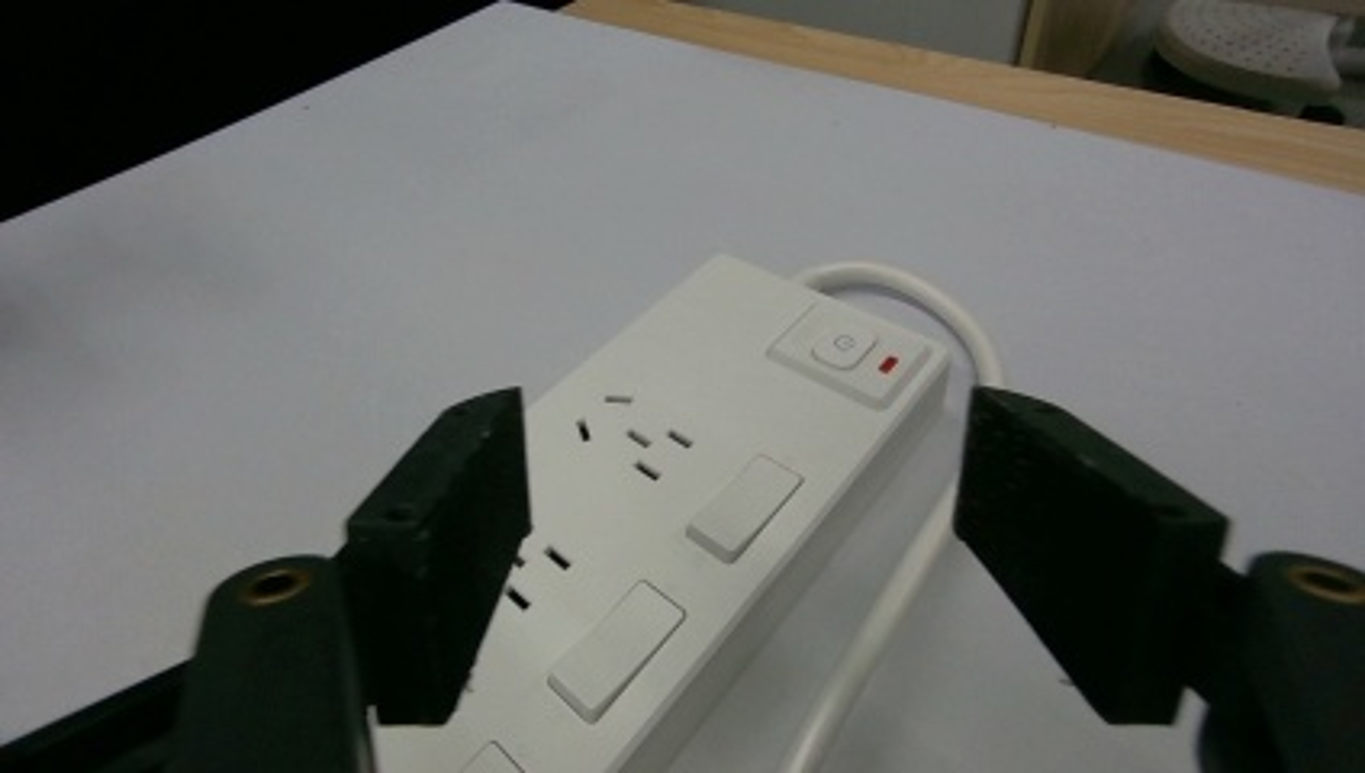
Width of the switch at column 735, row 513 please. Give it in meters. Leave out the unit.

0.013

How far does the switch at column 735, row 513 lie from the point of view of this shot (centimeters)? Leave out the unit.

16.3

